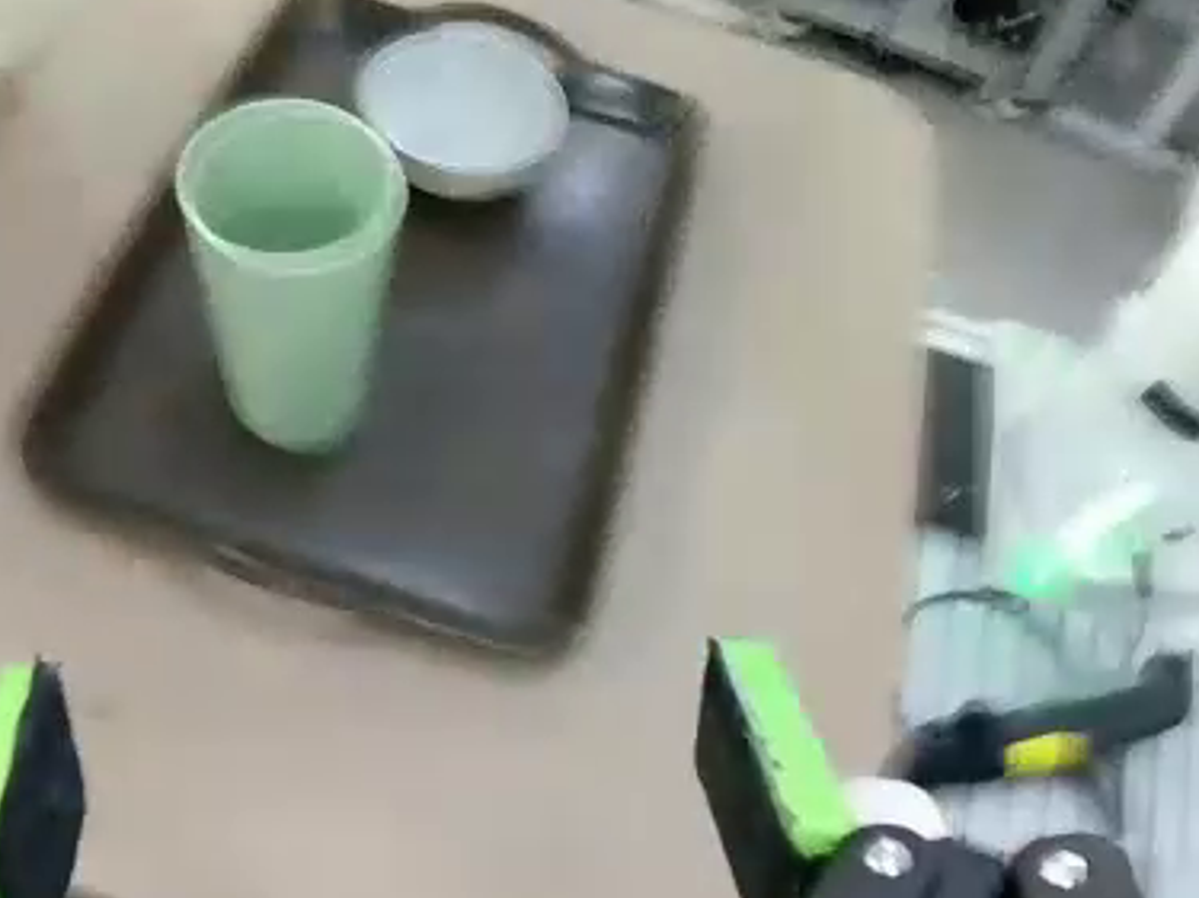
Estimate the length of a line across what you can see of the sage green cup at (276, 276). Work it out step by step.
Real size ≈ 7.5 cm
Endpoints: (199, 276), (388, 276)
Apparent size = 388 − 199 = 189 px
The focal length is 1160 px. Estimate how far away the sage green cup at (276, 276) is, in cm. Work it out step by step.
Depth = focal length × real size / apparent size = 1160 × 7.5 / 189 = 46.0 cm
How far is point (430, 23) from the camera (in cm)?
73.5
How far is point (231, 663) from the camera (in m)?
0.508
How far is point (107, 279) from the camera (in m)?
0.590
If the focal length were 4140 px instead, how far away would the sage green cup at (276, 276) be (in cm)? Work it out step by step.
Depth = focal length × real size / apparent size = 4140 × 7.5 / 189 = 164.3 cm
